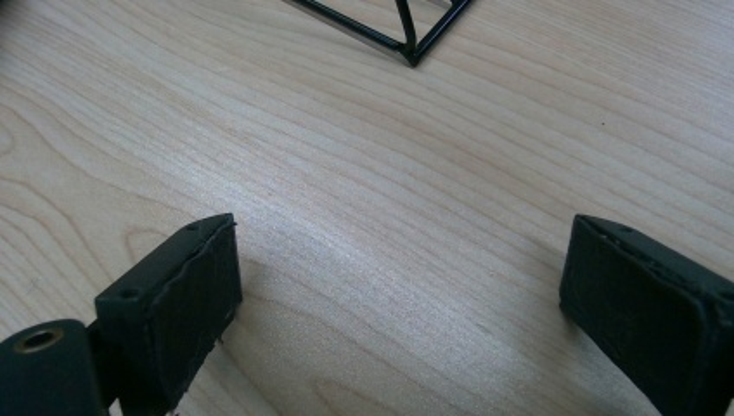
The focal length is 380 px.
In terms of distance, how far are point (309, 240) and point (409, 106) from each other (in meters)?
0.055

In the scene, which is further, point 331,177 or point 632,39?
point 632,39

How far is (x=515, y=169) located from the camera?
114mm

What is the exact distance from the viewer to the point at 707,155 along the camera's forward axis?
0.376ft

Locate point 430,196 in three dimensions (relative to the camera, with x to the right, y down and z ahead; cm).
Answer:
(1.9, -0.4, 11.0)

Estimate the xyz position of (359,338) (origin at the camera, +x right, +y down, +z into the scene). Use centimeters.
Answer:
(-0.2, 3.3, 9.4)

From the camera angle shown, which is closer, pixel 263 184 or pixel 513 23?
pixel 263 184

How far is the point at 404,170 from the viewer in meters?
0.114

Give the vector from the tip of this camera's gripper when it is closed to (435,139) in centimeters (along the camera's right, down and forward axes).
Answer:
(1.3, -3.0, 0.6)

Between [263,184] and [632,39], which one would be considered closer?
[263,184]

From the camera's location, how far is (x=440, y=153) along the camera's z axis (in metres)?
0.116

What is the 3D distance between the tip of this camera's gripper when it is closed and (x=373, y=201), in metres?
0.013

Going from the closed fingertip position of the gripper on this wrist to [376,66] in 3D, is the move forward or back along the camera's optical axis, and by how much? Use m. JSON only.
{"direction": "forward", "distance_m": 0.018}

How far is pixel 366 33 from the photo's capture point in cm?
13.5

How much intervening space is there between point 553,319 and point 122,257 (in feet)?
0.383

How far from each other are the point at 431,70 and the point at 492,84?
0.021 m

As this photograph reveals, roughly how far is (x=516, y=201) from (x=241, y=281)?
0.265 feet

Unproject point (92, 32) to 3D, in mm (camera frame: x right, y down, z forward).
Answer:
(-103, -67, 140)

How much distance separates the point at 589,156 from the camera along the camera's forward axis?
4.52 inches

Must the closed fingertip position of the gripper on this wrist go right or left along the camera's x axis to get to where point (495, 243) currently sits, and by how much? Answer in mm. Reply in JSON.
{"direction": "right", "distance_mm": 27}

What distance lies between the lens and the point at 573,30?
13.7 centimetres

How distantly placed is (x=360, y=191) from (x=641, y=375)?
0.249 feet

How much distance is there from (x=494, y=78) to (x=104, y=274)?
0.438ft

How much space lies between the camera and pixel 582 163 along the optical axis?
0.114 m

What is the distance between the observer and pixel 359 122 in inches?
4.77
